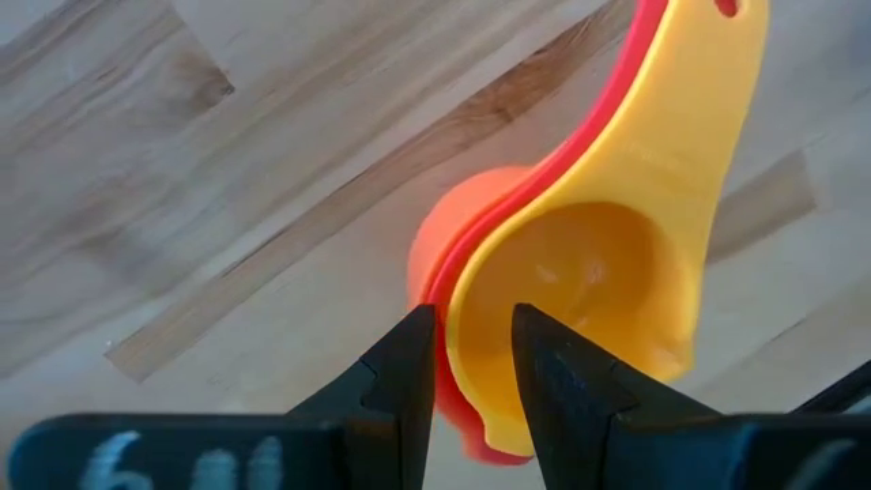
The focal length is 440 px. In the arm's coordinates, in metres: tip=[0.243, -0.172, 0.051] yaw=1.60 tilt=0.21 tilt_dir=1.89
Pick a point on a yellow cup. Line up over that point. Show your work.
Yellow cup: pixel (598, 272)
Going straight down, the gripper lands at: (475, 319)
Gap right in the picture ≈ 0.044 m
Gap up in the picture ≈ 0.004 m
Picture right, in the arm's axes = (cos(yaw), sin(yaw)) = (cos(1.60), sin(1.60)) = (-0.029, 1.000)
Picture up, in the arm's axes = (-sin(yaw), cos(yaw)) = (-1.000, -0.029)
Move = gap right × picture right + gap up × picture up = 0.044 × (-0.029, 1.000) + 0.004 × (-1.000, -0.029) = (-0.005, 0.044) m
Target = tip + move = (0.243, -0.172) + (-0.005, 0.044) = (0.238, -0.128) m
Distance to move = √((-0.005)² + 0.044²) = 0.044 m
Lined up to begin with (within 0.02 m)? 0.044 ≥ 0.02, so no
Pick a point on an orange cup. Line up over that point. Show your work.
Orange cup: pixel (449, 245)
Going straight down, the gripper lands at: (475, 319)
Gap right in the picture ≈ -0.005 m
Gap up in the picture ≈ 0.018 m
Picture right, in the arm's axes = (cos(yaw), sin(yaw)) = (cos(1.60), sin(1.60)) = (-0.029, 1.000)
Picture up, in the arm's axes = (-sin(yaw), cos(yaw)) = (-1.000, -0.029)
Move = gap right × picture right + gap up × picture up = -0.005 × (-0.029, 1.000) + 0.018 × (-1.000, -0.029) = (-0.018, -0.006) m
Target = tip + move = (0.243, -0.172) + (-0.018, -0.006) = (0.225, -0.178) m
Distance to move = √((-0.018)² + (-0.006)²) = 0.019 m
Lined up to begin with (within 0.02 m)? 0.019 < 0.02, so yes
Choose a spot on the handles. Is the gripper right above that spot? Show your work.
Handles: pixel (694, 102)
Going straight down, the gripper lands at: (475, 319)
Gap right in the picture ≈ 0.052 m
Gap up in the picture ≈ 0.054 m
Picture right, in the arm's axes = (cos(yaw), sin(yaw)) = (cos(1.60), sin(1.60)) = (-0.029, 1.000)
Picture up, in the arm's axes = (-sin(yaw), cos(yaw)) = (-1.000, -0.029)
Move = gap right × picture right + gap up × picture up = 0.052 × (-0.029, 1.000) + 0.054 × (-1.000, -0.029) = (-0.056, 0.050) m
Target = tip + move = (0.243, -0.172) + (-0.056, 0.050) = (0.187, -0.122) m
Distance to move = √((-0.056)² + 0.050²) = 0.075 m
Lined up (within 0.02 m)? 0.075 ≥ 0.02, so no
